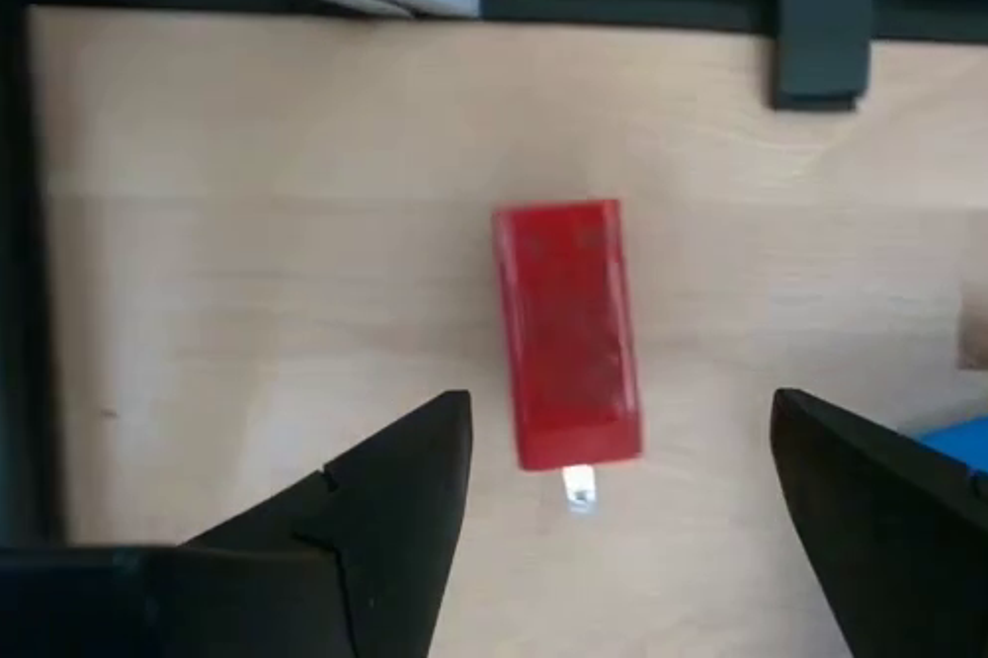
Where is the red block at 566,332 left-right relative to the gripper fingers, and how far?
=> It's 0.4 inches left.
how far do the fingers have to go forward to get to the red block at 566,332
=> Estimated 0.9 inches.
